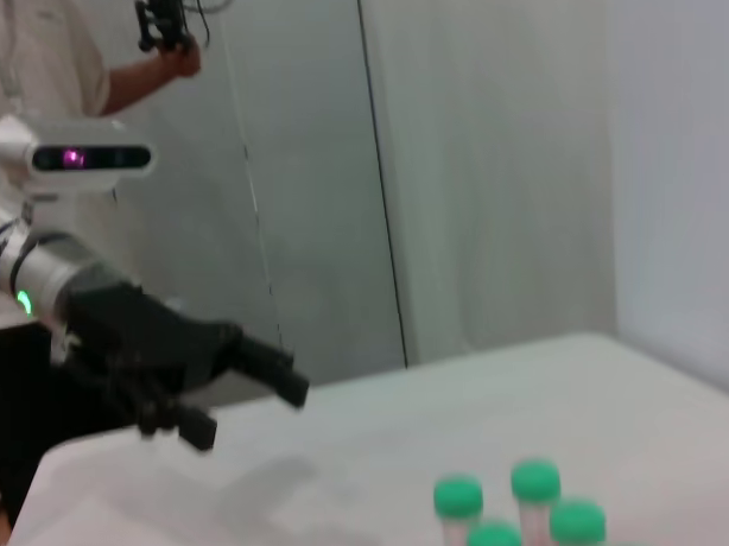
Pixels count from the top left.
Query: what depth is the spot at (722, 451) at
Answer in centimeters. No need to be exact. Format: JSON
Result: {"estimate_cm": 57}
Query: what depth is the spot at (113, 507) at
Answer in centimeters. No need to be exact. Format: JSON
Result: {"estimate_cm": 59}
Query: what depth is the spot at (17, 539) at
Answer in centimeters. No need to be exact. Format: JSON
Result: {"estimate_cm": 56}
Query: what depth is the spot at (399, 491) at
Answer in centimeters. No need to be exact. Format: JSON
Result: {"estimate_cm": 56}
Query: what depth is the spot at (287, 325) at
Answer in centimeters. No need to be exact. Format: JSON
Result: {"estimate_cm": 232}
